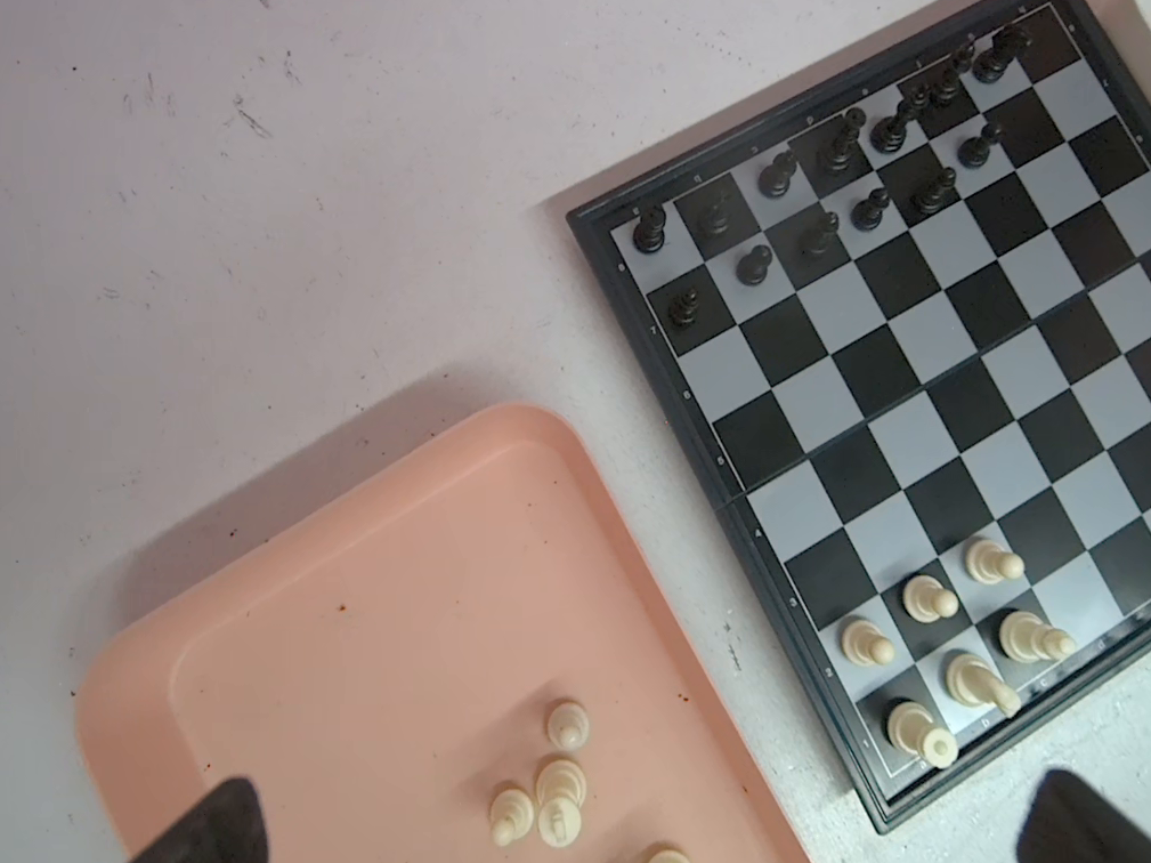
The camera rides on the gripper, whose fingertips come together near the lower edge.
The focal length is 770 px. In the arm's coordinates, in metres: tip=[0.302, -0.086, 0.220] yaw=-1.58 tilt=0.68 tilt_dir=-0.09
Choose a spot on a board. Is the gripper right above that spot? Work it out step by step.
Board: at (955, 377)
Spot straight below the gripper: (595, 655)
Offset right in the picture ≈ 0.144 m
Offset up in the picture ≈ 0.100 m
Picture right, in the arm's axes = (cos(yaw), sin(yaw)) = (cos(-1.58), sin(-1.58)) = (-0.009, -1.000)
Picture up, in the arm's axes = (-sin(yaw), cos(yaw)) = (1.000, -0.009)
Move = offset right × picture right + offset up × picture up = 0.144 × (-0.009, -1.000) + 0.100 × (1.000, -0.009) = (0.099, -0.145) m
Target = tip + move = (0.302, -0.086) + (0.099, -0.145) = (0.401, -0.231) m
Length of the move = √(0.099² + (-0.145)²) = 0.176 m
Lined up (within 0.02 m)? 0.176 ≥ 0.02, so no
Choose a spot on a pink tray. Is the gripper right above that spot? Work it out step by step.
Pink tray: at (362, 667)
Spot straight below the gripper: (595, 655)
Offset right in the picture ≈ -0.089 m
Offset up in the picture ≈ -0.004 m
Picture right, in the arm's axes = (cos(yaw), sin(yaw)) = (cos(-1.58), sin(-1.58)) = (-0.009, -1.000)
Picture up, in the arm's axes = (-sin(yaw), cos(yaw)) = (1.000, -0.009)
Move = offset right × picture right + offset up × picture up = -0.089 × (-0.009, -1.000) + (-0.004) × (1.000, -0.009) = (-0.003, 0.089) m
Target = tip + move = (0.302, -0.086) + (-0.003, 0.089) = (0.299, 0.003) m
Length of the move = √((-0.003)² + 0.089²) = 0.089 m
Lined up (within 0.02 m)? 0.089 ≥ 0.02, so no
